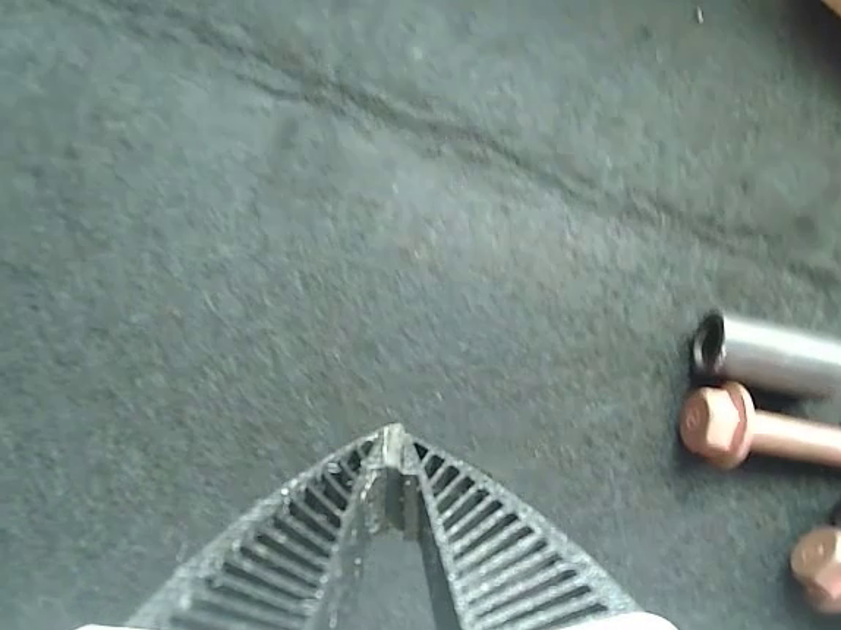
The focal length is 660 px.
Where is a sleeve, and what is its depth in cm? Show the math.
Location: (772, 355)
Edge pixels: (764, 390), (778, 324)
Apparent span = √((778 - 764)² + (390 - 324)²) = 67 px
Real span ≈ 1.8 cm
Depth = focal length × real span / apparent span = 660 × 1.8 / 67 = 17.7 cm
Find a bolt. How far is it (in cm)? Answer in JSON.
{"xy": [809, 437], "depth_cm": 17.2}
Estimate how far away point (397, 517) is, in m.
0.124
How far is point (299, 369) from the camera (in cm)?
17.8
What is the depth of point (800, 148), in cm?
21.4
